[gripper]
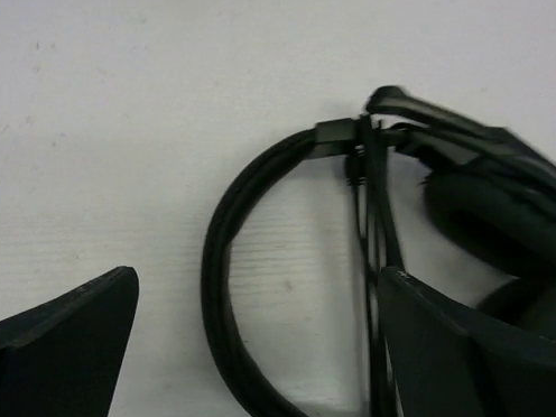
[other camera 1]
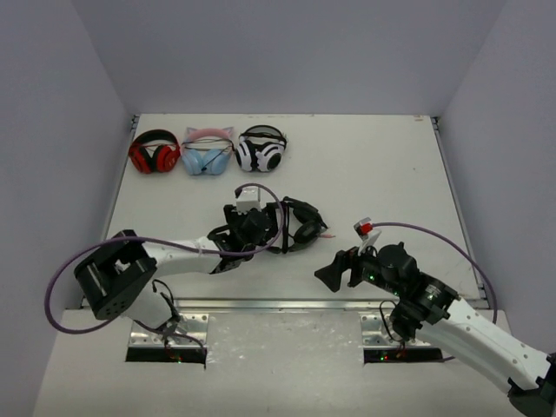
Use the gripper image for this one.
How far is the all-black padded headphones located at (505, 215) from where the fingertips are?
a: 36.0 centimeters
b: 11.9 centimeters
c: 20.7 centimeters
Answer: b: 11.9 centimeters
